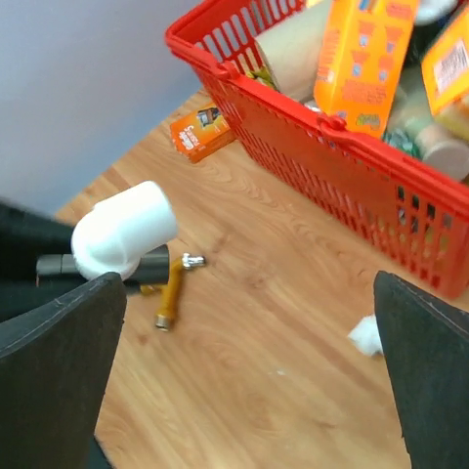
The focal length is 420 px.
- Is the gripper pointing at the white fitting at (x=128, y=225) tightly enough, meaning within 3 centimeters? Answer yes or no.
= No.
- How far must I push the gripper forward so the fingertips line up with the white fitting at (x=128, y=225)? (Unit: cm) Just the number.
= 5.2
